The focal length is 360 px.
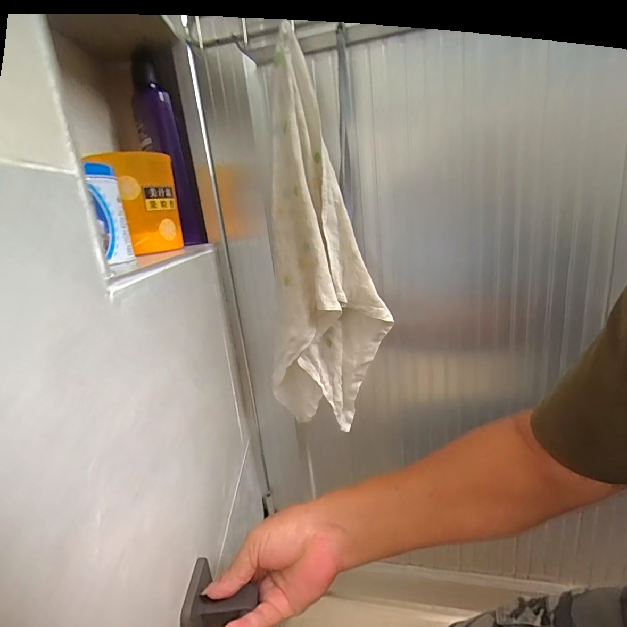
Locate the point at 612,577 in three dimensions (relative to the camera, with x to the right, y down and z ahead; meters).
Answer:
(0.493, 0.435, 0.601)

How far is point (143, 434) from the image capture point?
27.2 cm

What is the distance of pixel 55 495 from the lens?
17.9cm

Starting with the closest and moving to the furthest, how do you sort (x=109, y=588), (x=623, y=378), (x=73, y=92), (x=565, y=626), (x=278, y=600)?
(x=109, y=588) → (x=623, y=378) → (x=278, y=600) → (x=565, y=626) → (x=73, y=92)

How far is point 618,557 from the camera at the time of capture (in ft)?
1.985

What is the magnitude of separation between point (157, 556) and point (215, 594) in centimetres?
8.6

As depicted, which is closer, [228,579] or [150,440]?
[150,440]

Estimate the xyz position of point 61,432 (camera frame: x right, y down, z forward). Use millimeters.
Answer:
(-131, 62, 190)

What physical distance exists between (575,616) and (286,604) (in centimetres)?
30.0

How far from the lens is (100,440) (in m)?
0.220

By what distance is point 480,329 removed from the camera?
705 mm

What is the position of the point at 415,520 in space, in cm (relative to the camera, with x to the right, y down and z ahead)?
(9.1, 18.6, 32.7)

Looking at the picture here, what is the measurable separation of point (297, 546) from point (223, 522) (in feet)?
0.545

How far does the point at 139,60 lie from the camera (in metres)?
0.485

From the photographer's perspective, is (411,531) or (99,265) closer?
(99,265)

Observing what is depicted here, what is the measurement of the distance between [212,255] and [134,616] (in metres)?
0.402

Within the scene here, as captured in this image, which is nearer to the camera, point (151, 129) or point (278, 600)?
point (278, 600)

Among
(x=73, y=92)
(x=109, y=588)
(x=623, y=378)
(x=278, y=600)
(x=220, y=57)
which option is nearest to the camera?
(x=109, y=588)

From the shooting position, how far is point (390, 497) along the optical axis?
336mm

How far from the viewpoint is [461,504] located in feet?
1.075

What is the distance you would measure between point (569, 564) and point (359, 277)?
2.074ft

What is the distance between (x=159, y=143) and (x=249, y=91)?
0.142 metres

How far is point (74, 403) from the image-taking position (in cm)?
20.3
